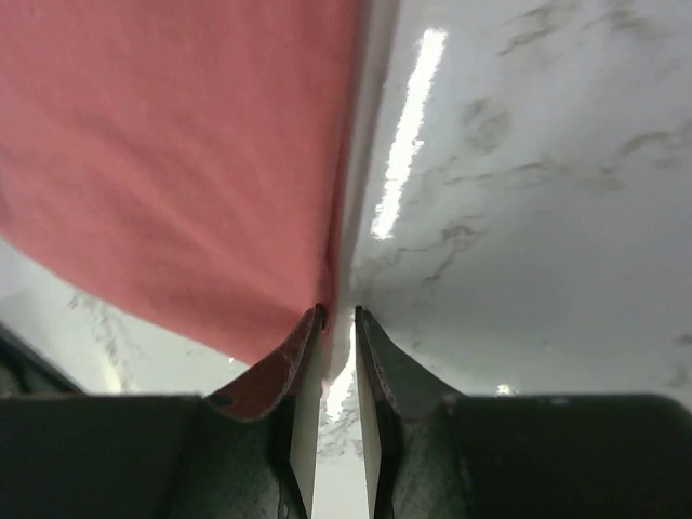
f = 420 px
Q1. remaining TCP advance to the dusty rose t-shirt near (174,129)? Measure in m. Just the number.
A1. 0.050

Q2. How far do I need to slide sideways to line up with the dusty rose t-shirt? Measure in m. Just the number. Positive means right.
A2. -0.057

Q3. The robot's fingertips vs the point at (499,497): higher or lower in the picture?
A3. higher

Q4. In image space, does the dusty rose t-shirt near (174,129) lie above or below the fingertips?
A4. above

